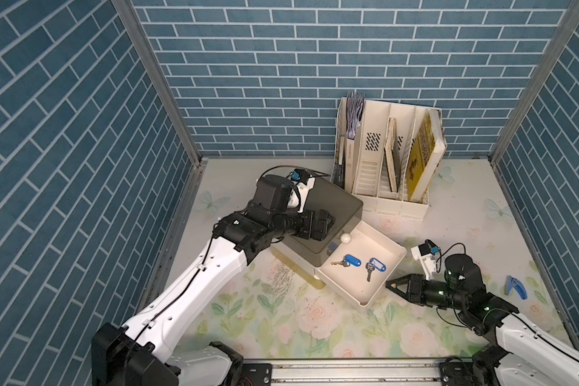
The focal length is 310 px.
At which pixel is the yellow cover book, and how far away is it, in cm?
(426, 134), 97.4 cm
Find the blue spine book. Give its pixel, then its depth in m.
(353, 121), 0.901 m
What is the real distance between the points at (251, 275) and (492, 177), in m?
0.937
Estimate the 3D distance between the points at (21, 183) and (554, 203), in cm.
128.6
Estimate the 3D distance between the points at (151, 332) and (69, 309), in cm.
41.8
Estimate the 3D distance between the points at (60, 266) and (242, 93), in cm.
67.7
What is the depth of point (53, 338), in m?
0.627
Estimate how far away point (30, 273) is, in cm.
58.1
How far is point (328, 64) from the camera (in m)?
0.972
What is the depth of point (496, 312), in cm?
61.1
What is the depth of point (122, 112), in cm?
84.2
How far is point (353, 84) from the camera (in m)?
1.026
